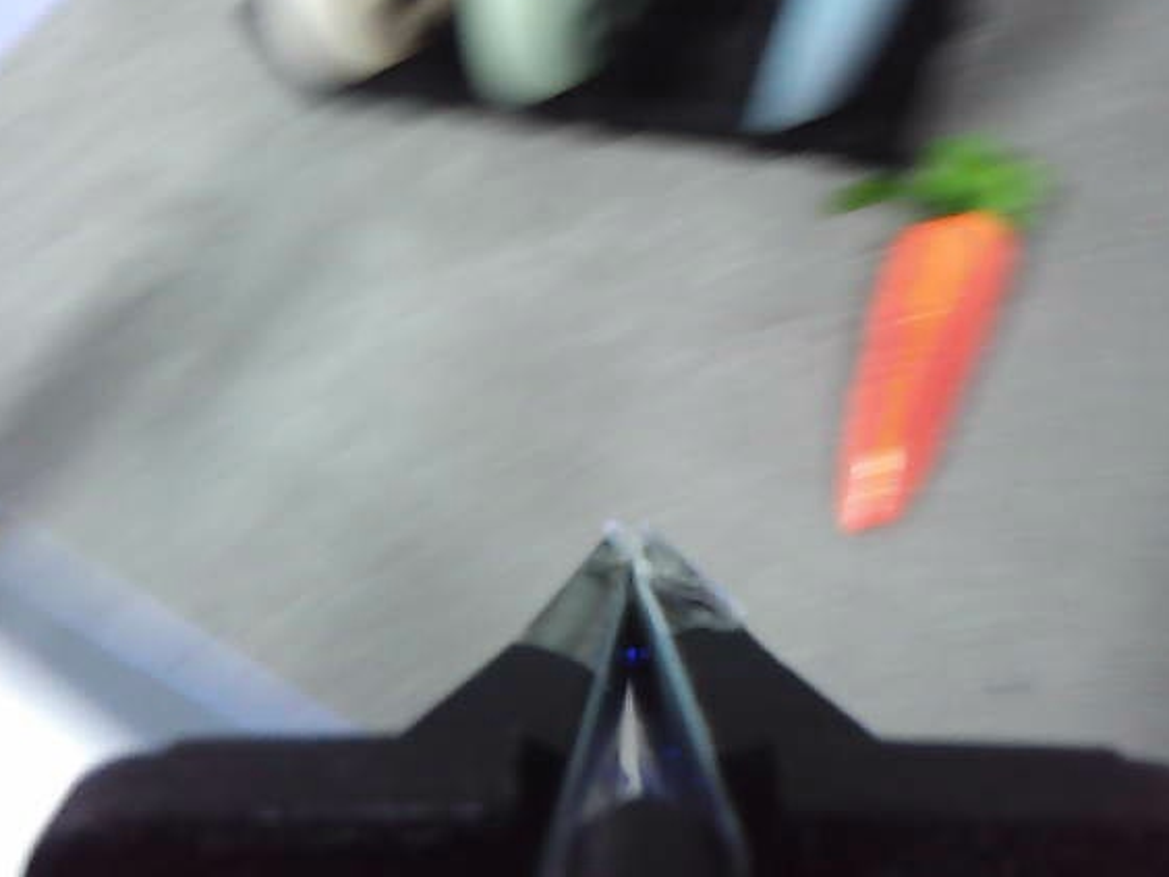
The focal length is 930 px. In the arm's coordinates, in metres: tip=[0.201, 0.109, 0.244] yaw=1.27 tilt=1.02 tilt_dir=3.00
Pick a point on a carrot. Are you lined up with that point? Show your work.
Carrot: at (950, 266)
Going straight down, the gripper lands at: (794, 848)
Gap right in the image ≈ 0.087 m
Gap up in the image ≈ 0.204 m
Image right, in the arm's axes = (cos(yaw), sin(yaw)) = (cos(1.27), sin(1.27)) = (0.296, 0.955)
Image up, in the arm's axes = (-sin(yaw), cos(yaw)) = (-0.955, 0.296)
Move = gap right × image right + gap up × image up = 0.087 × (0.296, 0.955) + 0.204 × (-0.955, 0.296) = (-0.169, 0.143) m
Goal = tip + move = (0.201, 0.109) + (-0.169, 0.143) = (0.032, 0.252) m
Length of the move = √((-0.169)² + 0.143²) = 0.221 m
Lined up (within 0.02 m)? 0.221 ≥ 0.02, so no
